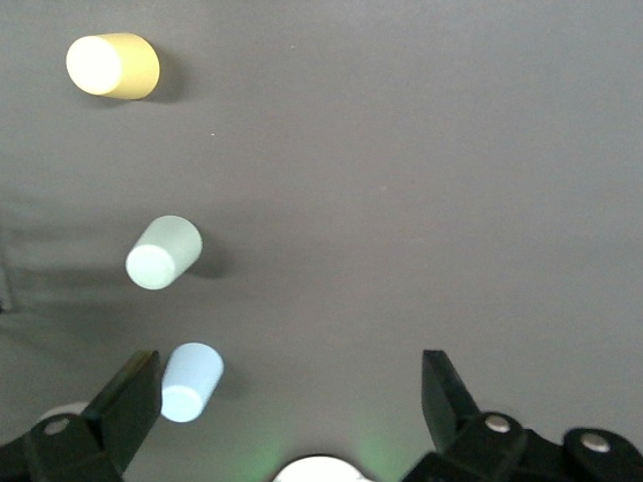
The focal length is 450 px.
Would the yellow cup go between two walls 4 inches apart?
yes
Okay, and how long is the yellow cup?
3.9 inches
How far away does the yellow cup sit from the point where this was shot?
17.6 inches
